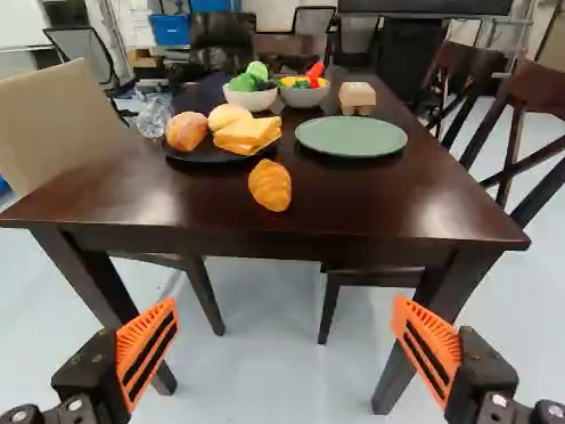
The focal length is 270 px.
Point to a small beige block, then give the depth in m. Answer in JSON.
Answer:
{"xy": [357, 96], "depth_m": 0.793}

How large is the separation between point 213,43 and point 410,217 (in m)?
3.225

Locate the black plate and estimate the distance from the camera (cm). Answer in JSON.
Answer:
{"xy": [203, 159], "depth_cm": 55.6}

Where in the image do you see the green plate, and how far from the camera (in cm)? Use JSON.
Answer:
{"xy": [353, 138], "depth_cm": 65.1}

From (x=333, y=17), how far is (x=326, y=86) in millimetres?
2616

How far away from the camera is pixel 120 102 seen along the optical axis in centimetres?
377.7

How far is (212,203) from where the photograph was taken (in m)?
0.439

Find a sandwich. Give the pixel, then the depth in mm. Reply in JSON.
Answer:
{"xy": [248, 132], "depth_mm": 580}

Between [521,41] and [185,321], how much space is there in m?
5.054

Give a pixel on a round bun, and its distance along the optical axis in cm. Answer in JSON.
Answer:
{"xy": [186, 130], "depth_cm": 59.5}

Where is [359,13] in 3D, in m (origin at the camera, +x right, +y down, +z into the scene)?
(0.782, -2.014, 2.965)

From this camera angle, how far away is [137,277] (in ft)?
4.070

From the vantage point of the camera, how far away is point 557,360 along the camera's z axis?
88.2 cm

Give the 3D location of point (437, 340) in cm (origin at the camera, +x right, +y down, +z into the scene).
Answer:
(7.5, 6.2, 12.5)

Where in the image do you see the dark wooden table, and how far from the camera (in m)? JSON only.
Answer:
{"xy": [423, 211], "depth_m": 0.415}

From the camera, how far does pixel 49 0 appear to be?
373.2 centimetres

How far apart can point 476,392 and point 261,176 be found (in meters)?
0.370

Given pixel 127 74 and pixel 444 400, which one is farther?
pixel 127 74

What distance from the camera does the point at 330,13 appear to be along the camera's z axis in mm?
2777

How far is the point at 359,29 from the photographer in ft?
11.429

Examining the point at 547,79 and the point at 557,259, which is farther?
the point at 557,259

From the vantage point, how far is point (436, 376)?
0.121 m

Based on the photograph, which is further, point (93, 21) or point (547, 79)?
point (93, 21)
